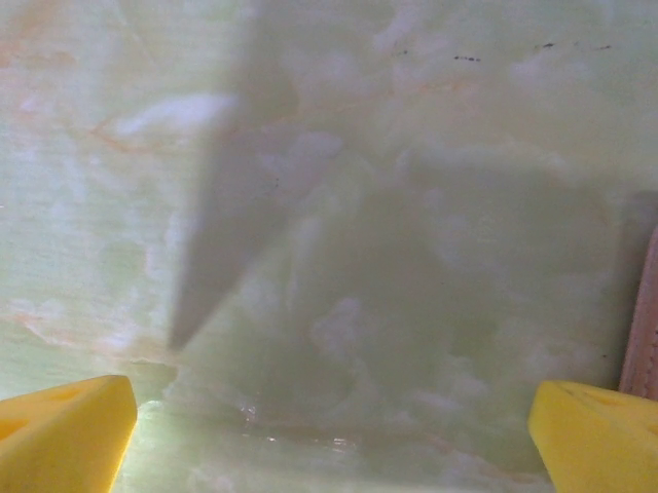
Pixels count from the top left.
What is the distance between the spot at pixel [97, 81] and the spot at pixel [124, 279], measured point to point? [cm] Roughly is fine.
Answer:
5 centimeters
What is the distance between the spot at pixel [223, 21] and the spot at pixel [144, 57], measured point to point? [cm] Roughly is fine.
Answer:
2 centimeters
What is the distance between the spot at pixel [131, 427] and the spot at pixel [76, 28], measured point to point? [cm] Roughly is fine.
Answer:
9 centimeters
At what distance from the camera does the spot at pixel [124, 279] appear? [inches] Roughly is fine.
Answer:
4 inches
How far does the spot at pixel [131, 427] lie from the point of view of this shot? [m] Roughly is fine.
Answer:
0.09 meters
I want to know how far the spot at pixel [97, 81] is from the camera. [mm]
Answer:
95 millimeters
